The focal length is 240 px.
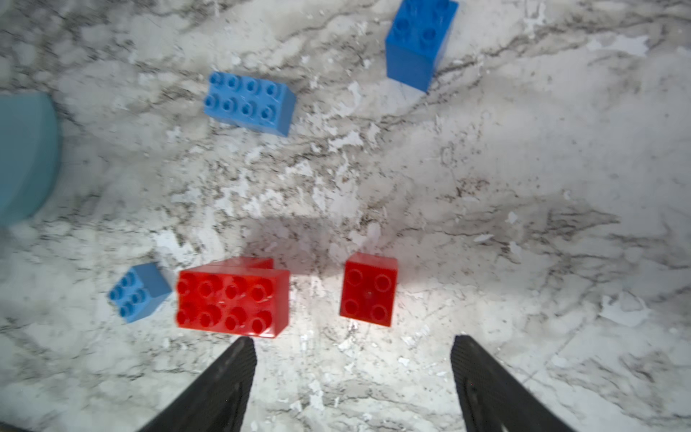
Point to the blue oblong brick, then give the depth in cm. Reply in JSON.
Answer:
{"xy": [249, 102], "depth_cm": 17.5}

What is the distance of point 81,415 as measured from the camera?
0.230 metres

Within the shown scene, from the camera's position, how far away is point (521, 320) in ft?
0.525

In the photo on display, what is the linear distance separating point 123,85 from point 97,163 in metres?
0.073

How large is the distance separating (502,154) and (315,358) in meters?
0.192

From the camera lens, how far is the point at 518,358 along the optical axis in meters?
0.160

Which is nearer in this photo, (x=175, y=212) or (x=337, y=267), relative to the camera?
(x=337, y=267)

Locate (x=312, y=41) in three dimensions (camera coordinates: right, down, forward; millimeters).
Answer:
(-27, -127, 191)

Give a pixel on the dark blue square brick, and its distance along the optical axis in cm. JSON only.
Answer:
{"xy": [420, 41], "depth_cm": 13.7}

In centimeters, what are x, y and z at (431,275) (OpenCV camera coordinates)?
(6.0, 4.0, 17.1)

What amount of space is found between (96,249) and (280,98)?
22.5 cm

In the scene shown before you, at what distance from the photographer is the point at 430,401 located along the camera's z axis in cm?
17.0

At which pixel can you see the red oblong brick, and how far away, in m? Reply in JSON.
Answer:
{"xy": [231, 301], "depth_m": 0.136}

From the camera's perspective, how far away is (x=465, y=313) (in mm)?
167

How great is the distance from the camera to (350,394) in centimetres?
18.1

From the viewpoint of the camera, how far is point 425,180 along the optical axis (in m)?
0.173

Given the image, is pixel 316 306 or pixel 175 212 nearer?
pixel 316 306

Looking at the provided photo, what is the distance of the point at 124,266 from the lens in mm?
223

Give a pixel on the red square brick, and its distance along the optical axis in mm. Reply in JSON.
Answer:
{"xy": [368, 288], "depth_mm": 140}

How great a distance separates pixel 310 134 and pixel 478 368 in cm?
17.0
